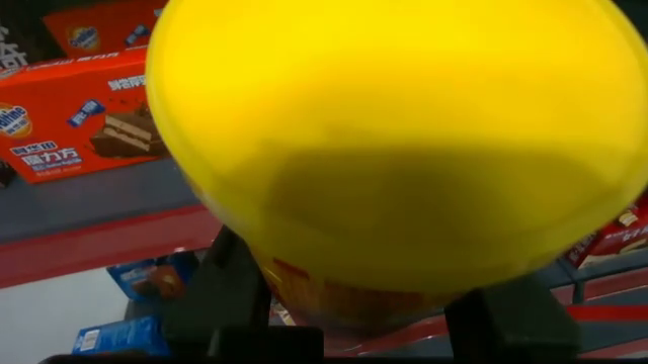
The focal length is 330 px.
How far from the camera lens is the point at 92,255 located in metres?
0.274

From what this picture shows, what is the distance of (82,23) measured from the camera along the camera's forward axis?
0.376 m

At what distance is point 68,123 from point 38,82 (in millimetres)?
38

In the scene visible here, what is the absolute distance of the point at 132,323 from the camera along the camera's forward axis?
525mm

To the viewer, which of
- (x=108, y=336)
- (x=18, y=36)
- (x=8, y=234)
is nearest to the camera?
(x=8, y=234)

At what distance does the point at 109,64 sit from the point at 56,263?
6.72 inches

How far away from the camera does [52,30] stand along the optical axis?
0.374 m

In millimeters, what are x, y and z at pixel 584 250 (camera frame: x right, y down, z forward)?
(481, 108, 601)

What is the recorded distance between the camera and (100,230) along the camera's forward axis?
0.271 meters

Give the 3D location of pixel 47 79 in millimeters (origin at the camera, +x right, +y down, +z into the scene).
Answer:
(-215, -88, 252)

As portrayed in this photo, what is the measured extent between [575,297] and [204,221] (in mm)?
720

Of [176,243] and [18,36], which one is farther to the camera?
[18,36]

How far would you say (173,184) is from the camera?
0.295m

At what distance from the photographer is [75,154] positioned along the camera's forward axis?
0.978 ft

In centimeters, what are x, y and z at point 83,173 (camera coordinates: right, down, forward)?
(-23.0, -1.8, 31.2)

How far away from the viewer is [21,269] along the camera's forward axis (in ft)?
0.889

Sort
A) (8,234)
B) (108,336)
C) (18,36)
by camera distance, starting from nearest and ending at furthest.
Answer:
(8,234) < (18,36) < (108,336)

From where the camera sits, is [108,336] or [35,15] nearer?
[35,15]

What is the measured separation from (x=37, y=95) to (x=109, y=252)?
138 mm

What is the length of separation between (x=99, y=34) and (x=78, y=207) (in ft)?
0.758

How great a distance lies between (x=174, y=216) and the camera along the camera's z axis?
0.901 ft

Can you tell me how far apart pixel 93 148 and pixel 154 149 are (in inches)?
2.02
